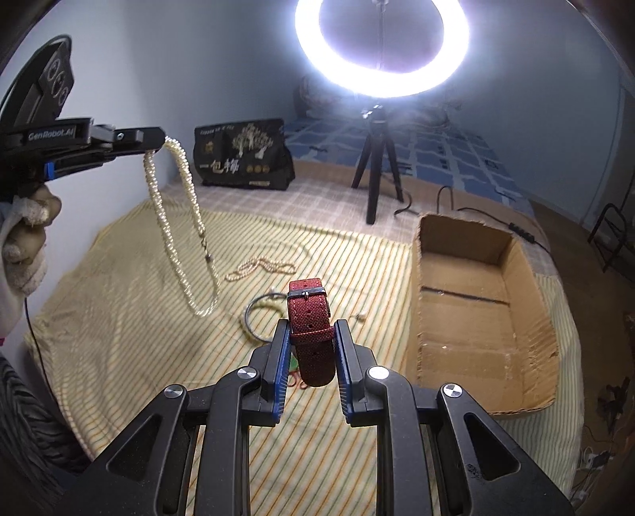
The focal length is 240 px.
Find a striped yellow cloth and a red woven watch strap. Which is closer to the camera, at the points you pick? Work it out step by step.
Striped yellow cloth: pixel (119, 318), depth ≈ 27.6 cm
Red woven watch strap: pixel (310, 318), depth ≈ 10.7 cm
Compare the depths: 10.7 < 27.6
Closer: red woven watch strap
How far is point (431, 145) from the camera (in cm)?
80.3
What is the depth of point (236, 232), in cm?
39.8
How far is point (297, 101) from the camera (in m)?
1.02
